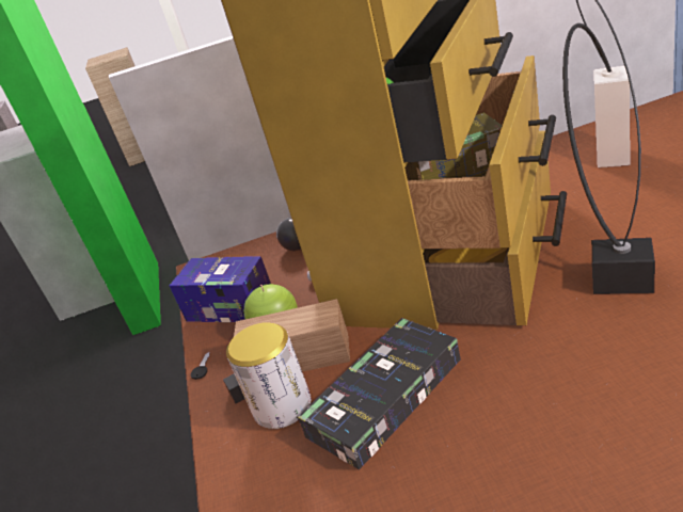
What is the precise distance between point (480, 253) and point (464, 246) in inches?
7.40

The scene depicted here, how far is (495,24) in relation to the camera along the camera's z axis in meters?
0.935

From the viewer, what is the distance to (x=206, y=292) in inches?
38.66

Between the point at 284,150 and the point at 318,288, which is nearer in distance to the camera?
the point at 284,150

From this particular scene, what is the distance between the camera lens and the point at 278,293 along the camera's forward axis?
92.2cm

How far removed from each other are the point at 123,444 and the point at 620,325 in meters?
1.472

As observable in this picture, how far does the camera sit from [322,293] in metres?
0.908

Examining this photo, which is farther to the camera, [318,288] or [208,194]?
[208,194]

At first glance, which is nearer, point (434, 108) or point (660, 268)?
point (434, 108)

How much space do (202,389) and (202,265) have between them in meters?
0.213

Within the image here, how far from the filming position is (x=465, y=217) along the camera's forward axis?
773 millimetres

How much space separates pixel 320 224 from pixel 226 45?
609mm

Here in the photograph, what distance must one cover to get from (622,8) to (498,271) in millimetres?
963

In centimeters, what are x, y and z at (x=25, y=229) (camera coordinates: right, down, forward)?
(-107.9, -8.9, 227.9)

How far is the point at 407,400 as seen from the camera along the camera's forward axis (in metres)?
0.755

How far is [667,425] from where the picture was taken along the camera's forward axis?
67.4cm

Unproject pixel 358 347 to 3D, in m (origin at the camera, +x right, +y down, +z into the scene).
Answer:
(0.022, 0.121, 0.888)

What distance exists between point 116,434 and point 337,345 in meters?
1.274

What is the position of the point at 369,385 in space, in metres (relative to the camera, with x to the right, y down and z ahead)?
(0.033, 0.149, 0.770)

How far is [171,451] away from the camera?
5.844ft

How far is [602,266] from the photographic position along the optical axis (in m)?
0.833

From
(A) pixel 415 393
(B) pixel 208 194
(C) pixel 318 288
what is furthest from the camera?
(B) pixel 208 194

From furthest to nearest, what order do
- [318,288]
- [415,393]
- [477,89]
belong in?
[318,288]
[477,89]
[415,393]
